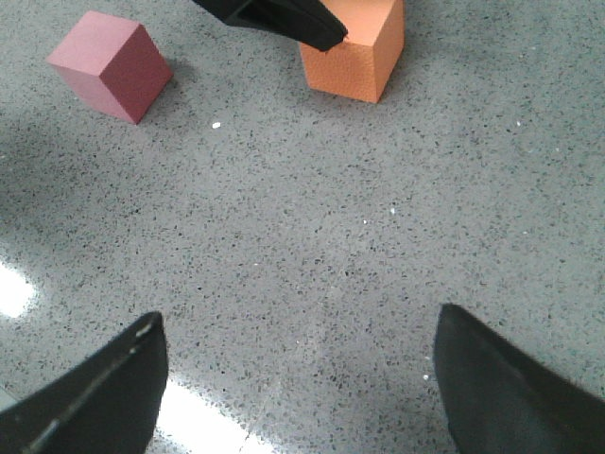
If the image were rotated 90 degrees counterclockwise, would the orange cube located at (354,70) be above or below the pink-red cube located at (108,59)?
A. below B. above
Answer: B
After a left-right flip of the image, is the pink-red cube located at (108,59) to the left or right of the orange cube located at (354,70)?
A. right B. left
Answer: A
